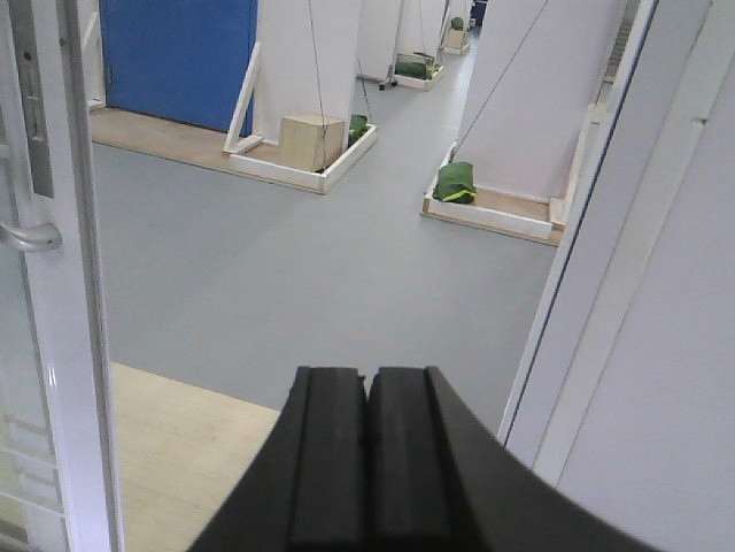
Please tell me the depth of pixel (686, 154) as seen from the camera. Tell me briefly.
Roughly 17.4 in.
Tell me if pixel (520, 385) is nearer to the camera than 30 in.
yes
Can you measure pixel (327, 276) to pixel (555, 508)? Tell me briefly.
Close to 84.0 in.
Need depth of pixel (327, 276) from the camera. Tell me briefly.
86.6 in, roughly.
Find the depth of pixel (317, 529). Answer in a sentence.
Its depth is about 2.9 in.
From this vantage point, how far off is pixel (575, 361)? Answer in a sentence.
Its depth is about 21.3 in.
